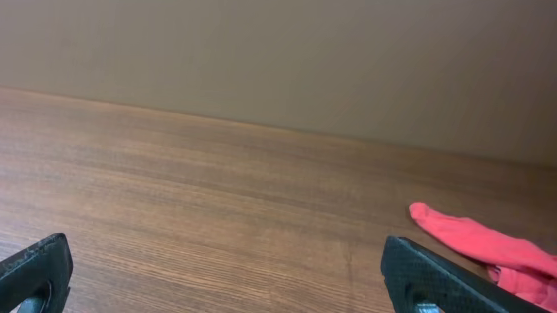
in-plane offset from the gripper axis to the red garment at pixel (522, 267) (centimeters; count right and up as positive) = 28.8, -18.6
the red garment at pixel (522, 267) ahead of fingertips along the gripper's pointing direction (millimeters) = 168
